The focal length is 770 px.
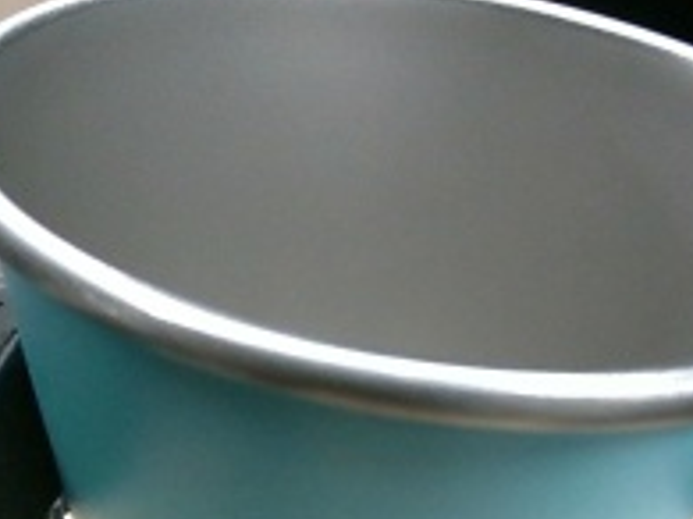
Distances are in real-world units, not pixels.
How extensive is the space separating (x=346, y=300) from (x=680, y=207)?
5.9 centimetres

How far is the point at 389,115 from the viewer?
12.1 centimetres

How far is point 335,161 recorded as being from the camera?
0.123 metres

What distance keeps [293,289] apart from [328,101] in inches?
1.30

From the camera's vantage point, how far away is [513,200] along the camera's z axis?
11.8cm

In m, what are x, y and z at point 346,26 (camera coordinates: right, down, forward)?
(0.000, -0.034, 0.112)

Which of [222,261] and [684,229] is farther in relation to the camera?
[222,261]

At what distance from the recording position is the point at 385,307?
0.136 m

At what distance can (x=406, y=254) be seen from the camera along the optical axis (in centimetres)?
13.1

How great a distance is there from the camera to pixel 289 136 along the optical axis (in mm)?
118

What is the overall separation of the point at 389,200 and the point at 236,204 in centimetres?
2.6

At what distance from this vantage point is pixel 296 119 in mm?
117

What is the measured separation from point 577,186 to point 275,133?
4.4cm

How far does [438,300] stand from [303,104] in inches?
1.59

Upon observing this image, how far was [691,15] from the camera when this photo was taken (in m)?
0.929

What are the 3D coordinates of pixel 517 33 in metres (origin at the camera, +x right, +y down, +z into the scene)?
(0.023, -0.031, 0.108)

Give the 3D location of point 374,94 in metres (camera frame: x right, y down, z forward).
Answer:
(0.004, -0.025, 0.119)

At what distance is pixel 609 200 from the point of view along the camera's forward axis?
0.337ft
